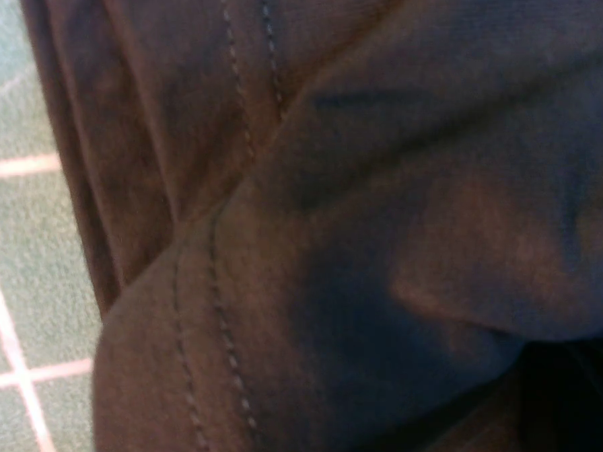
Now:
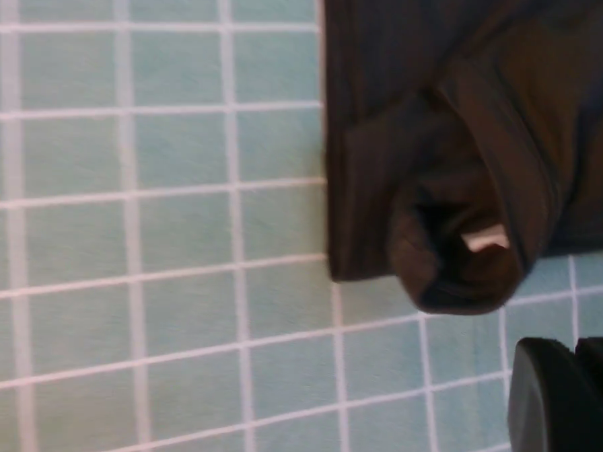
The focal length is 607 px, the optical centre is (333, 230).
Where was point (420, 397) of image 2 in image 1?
out of view
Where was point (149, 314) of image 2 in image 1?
out of view
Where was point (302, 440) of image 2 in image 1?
out of view
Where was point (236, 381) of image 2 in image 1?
out of view
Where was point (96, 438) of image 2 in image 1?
out of view
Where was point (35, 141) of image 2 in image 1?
out of view
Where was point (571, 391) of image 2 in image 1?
on the gripper
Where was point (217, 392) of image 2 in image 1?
out of view
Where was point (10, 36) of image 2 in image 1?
out of view
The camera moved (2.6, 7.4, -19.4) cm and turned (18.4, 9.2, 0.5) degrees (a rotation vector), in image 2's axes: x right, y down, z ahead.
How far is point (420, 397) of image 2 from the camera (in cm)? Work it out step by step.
In image 1: out of view, so can't triangulate
Depth ~ 32.5 cm
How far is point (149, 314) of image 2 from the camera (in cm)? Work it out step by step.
In image 1: out of view, so can't triangulate
Depth ~ 28.3 cm
